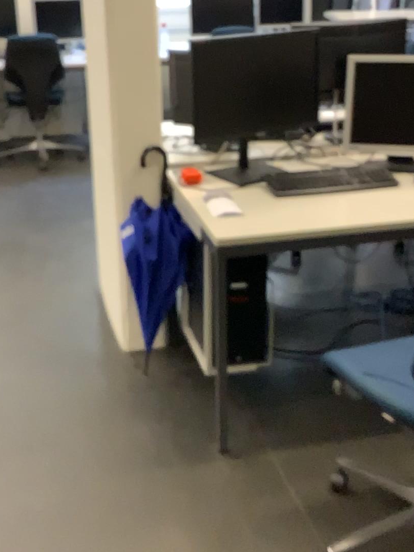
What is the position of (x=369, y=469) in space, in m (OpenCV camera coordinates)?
(0.48, 0.58, 2.51)

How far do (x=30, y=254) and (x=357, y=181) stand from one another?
2.08 m

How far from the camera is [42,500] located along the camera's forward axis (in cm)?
245

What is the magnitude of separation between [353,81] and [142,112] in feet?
2.61

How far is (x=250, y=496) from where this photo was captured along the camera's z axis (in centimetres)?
247

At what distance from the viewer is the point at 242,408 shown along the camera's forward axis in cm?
292

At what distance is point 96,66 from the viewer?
2.92 meters

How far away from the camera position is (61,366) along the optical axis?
10.6ft

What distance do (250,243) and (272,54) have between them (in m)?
0.83

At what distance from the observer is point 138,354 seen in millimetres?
3309

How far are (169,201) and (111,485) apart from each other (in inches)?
40.3

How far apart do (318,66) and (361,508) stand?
5.57 feet

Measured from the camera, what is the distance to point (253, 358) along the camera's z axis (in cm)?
286

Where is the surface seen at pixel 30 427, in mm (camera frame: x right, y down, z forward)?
(-592, 508, 2815)

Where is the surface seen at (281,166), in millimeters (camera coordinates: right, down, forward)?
(272, -404, 3019)

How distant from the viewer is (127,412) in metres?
2.91

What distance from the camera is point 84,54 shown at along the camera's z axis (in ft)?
9.71
